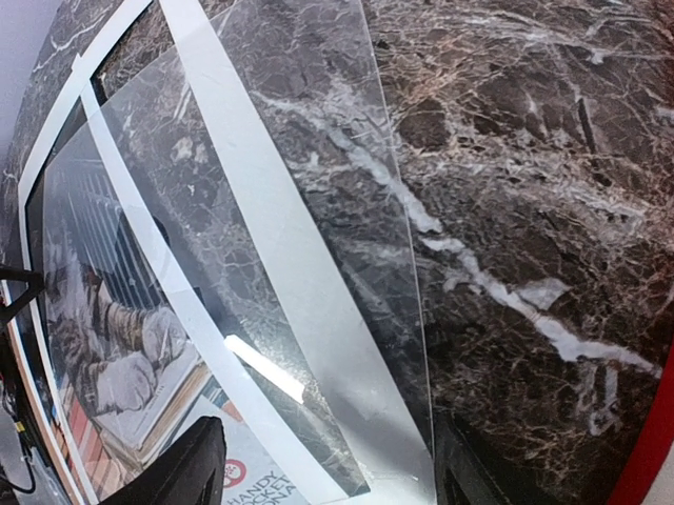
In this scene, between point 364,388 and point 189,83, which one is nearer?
point 364,388

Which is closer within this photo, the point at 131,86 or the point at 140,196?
the point at 140,196

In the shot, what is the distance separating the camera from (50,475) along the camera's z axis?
0.276 m

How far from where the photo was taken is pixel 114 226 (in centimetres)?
17.6

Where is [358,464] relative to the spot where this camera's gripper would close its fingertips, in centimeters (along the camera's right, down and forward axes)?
(1.0, 2.0, 1.5)

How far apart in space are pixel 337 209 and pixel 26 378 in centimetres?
40.2

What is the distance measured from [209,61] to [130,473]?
24.0 centimetres

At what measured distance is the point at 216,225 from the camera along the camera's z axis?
14.1 cm

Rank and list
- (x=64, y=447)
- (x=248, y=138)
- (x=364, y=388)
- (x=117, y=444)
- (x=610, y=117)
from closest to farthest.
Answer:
(x=610, y=117)
(x=364, y=388)
(x=248, y=138)
(x=117, y=444)
(x=64, y=447)

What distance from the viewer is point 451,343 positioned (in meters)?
0.097

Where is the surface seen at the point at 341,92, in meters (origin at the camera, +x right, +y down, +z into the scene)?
(0.005, -0.056, 0.116)

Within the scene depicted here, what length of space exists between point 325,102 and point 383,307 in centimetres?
7.3

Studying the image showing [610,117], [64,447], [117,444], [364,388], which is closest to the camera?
[610,117]

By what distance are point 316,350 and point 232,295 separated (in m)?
0.041

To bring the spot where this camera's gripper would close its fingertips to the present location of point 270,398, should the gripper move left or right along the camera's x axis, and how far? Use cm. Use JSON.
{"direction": "left", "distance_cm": 2.1}

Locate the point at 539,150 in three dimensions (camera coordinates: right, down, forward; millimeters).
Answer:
(59, -29, 86)

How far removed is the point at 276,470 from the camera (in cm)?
11.9

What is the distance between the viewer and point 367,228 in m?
0.111

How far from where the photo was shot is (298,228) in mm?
122

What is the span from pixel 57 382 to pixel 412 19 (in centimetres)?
33.9

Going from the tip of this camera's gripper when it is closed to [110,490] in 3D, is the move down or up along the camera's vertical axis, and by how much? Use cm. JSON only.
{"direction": "down", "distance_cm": 12.0}

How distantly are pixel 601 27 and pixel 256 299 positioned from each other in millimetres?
152

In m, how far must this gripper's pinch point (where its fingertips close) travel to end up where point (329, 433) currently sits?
0.023

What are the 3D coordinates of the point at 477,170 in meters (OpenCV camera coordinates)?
(0.043, -0.023, 0.095)

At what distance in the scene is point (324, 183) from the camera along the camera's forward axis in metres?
0.118

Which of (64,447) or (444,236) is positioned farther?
(64,447)

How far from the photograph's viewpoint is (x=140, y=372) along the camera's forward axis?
16.0 centimetres
